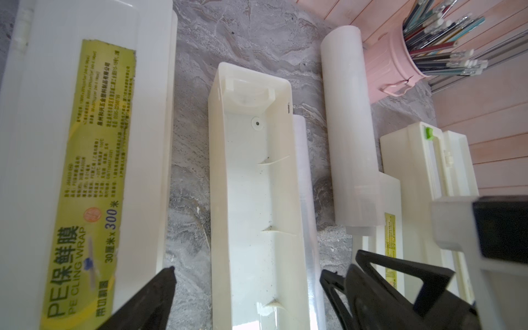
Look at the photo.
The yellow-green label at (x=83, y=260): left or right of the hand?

left

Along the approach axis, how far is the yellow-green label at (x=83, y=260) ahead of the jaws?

about 0.8 centimetres

